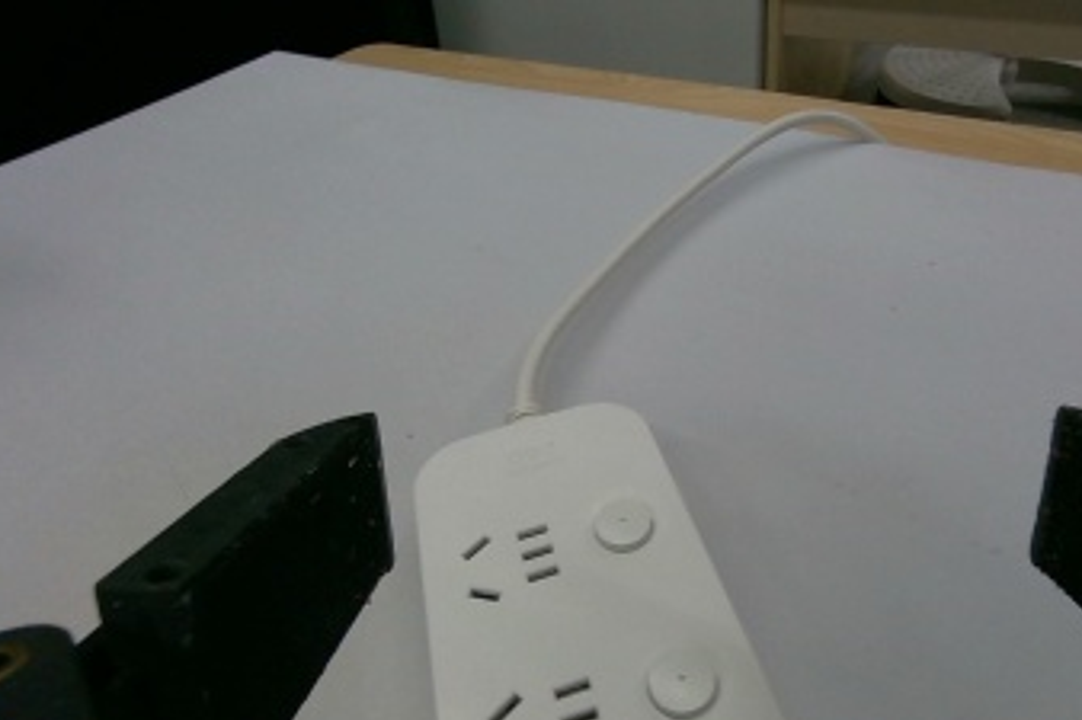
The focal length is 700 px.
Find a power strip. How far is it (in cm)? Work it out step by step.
Position in the image: (606, 609)
Opposite edges: (426, 613), (719, 583)
Size in the image = sqrt((719 - 426)**2 + (613 - 583)**2) = 295 px
Real size ~ 6.8 cm
Depth = focal length * real size / size in the image = 700 * 6.8 / 295 = 16.1 cm
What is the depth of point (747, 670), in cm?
14.4
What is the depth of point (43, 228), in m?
0.383
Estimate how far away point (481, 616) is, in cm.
15.8
